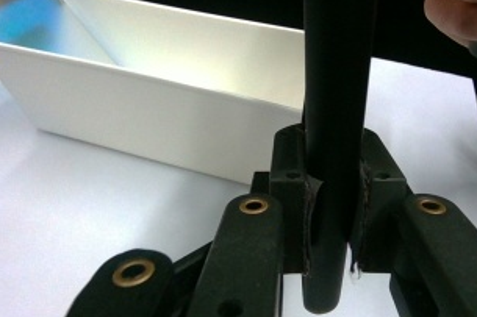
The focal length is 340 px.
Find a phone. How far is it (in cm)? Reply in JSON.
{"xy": [16, 13], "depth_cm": 26.1}
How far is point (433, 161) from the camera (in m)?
0.312
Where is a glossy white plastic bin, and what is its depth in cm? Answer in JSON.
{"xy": [193, 102], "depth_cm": 21.8}
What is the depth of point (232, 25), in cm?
27.7
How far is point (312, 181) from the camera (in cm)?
8.4
